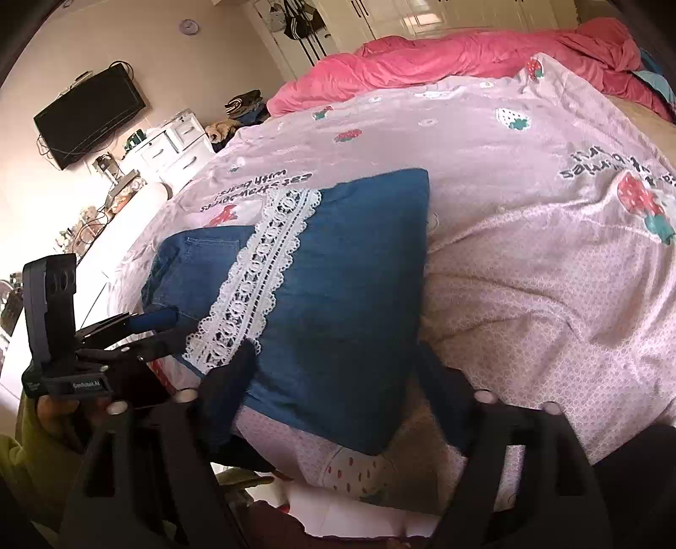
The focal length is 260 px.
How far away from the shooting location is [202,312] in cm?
23.2

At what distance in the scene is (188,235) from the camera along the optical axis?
30.4 cm

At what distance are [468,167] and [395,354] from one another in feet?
0.76

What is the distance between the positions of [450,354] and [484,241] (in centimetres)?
9.1

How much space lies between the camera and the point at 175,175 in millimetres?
1283

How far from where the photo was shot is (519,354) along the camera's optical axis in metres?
0.11

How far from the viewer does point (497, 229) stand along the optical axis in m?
0.17

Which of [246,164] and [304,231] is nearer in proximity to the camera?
[304,231]

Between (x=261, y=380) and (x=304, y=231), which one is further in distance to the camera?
(x=304, y=231)

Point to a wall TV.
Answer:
(88, 114)

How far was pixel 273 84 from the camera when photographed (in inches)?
98.36

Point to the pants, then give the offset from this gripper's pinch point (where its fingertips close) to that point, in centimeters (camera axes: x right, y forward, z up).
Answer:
[338, 295], offset (0.1, 5.1, 2.4)

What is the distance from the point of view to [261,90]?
7.670ft

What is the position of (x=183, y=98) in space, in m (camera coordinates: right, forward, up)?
(-1.271, 1.490, 1.502)

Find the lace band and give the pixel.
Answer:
(262, 270)

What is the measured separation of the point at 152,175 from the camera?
45.61 inches

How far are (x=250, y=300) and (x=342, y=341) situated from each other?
0.298 ft

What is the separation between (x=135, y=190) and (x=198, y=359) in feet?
4.84

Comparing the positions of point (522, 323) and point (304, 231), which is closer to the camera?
point (522, 323)

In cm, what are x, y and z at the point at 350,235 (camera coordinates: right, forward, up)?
(1.2, 20.5, 3.4)
